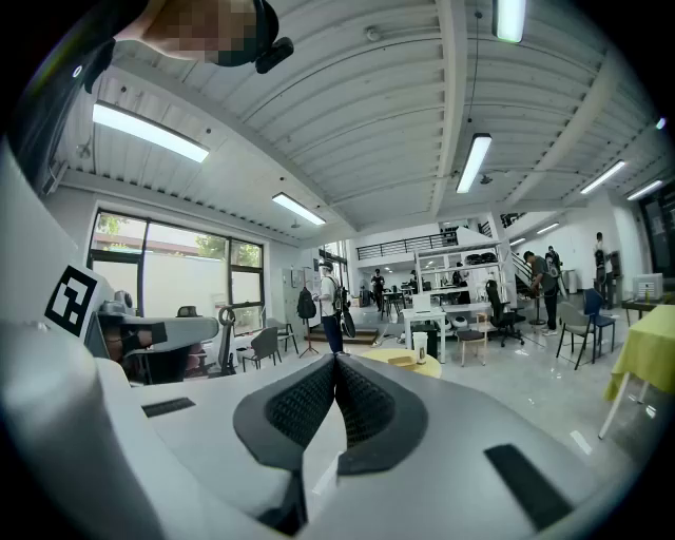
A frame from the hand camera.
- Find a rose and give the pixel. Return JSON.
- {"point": null}
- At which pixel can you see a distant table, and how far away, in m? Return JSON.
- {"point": [422, 367], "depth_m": 0.81}
